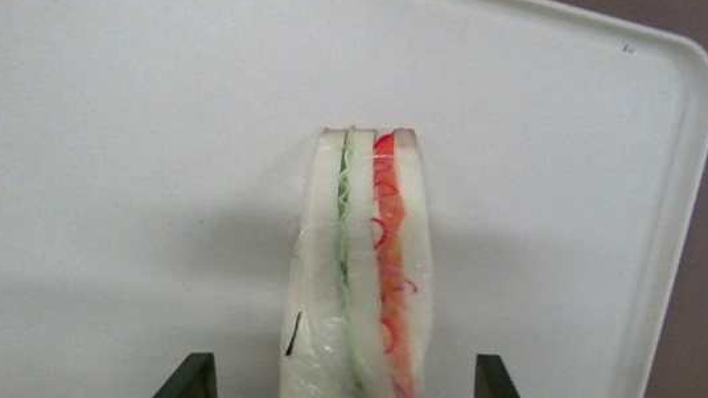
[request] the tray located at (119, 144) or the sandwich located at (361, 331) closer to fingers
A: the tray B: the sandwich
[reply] B
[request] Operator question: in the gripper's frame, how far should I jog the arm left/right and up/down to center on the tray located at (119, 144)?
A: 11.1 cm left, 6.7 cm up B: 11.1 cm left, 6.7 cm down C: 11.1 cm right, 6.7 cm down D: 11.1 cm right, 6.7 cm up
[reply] A
